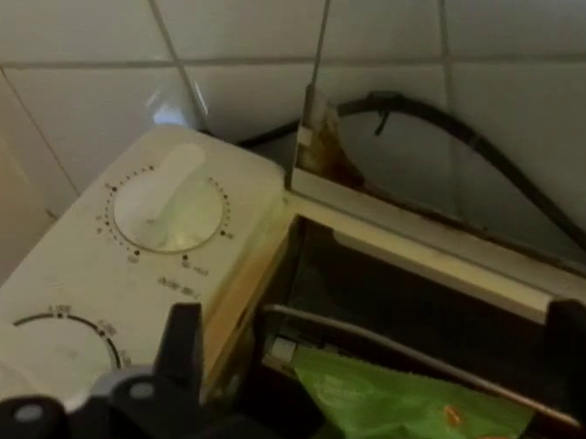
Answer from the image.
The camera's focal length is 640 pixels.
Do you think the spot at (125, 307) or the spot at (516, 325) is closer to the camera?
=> spot at (125, 307)
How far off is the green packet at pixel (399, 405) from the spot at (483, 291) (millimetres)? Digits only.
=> 53
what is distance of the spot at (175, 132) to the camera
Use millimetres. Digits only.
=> 259
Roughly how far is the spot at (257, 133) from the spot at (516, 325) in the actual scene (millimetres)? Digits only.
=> 136
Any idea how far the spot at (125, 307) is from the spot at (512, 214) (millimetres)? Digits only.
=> 149
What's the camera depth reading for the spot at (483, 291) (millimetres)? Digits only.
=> 241
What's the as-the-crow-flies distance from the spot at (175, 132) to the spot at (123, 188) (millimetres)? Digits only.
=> 39
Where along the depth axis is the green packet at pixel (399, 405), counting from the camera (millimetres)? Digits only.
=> 240
